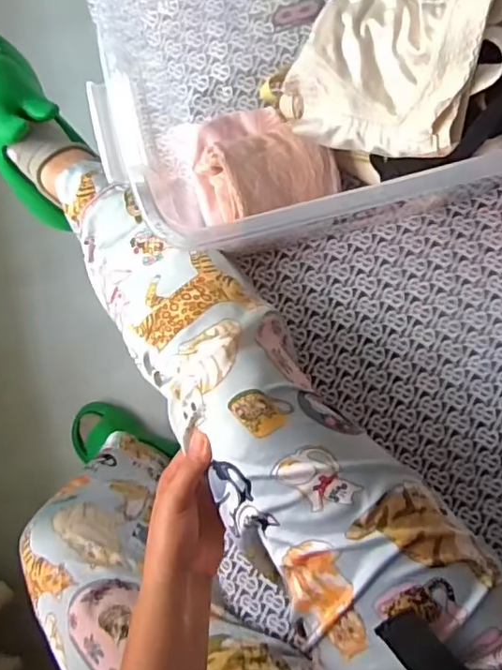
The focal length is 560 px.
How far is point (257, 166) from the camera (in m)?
0.493
